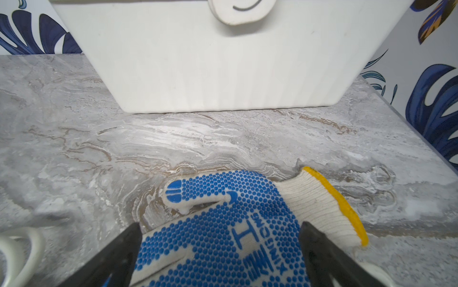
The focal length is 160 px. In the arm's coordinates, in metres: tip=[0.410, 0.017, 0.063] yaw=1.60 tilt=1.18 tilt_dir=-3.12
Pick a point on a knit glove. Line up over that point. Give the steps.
Knit glove: pixel (222, 199)
Where the gripper would land: (222, 248)
Offset right in the image ~ -0.001 m
Offset up in the image ~ 0.038 m
Image right, in the arm's axes = (cos(yaw), sin(yaw)) = (cos(1.60), sin(1.60)) = (-0.029, 1.000)
Image up, in the arm's axes = (-sin(yaw), cos(yaw)) = (-1.000, -0.029)
Move = offset right * image right + offset up * image up = -0.001 * (-0.029, 1.000) + 0.038 * (-1.000, -0.029) = (-0.038, -0.002) m
New position = tip + move = (0.410, 0.017) + (-0.038, -0.002) = (0.372, 0.015) m
Distance to move = sqrt((-0.038)**2 + (-0.002)**2) = 0.038 m
Lined up before moving (within 0.02 m)? 0.038 >= 0.02, so no
